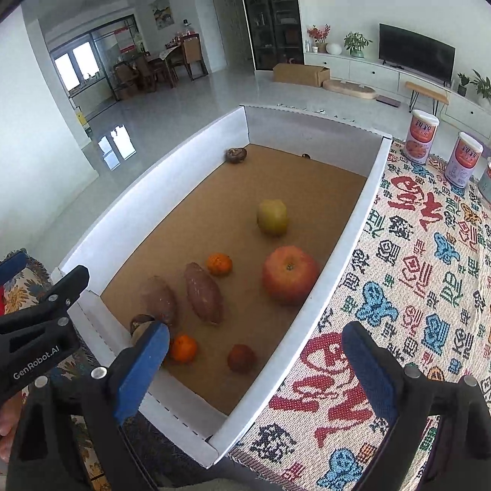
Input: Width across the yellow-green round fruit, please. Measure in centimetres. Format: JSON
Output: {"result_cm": 4.2}
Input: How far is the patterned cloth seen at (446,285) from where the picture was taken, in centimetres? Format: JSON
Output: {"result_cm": 25.1}
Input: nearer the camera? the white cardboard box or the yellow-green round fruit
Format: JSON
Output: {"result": "white cardboard box"}
